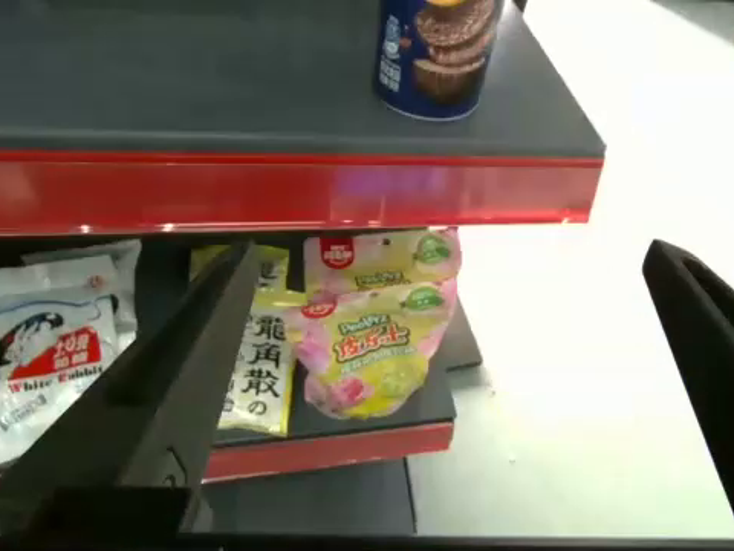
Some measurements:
1. Using depth, how far is pixel (731,404) from pixel (650,216)?
(1) 196 centimeters (2) 315 centimeters
(1)
2. How far from pixel (282,406) is pixel (35,455)?
(1) 113 centimeters (2) 227 centimeters (3) 56 centimeters
(3)
3. what depth is pixel (650,216) at
(1) 352 centimeters (2) 177 centimeters (3) 89 centimeters
(2)
4. is pixel (436,464) nearer to camera compared to pixel (282,406)
(1) Yes (2) No
(2)
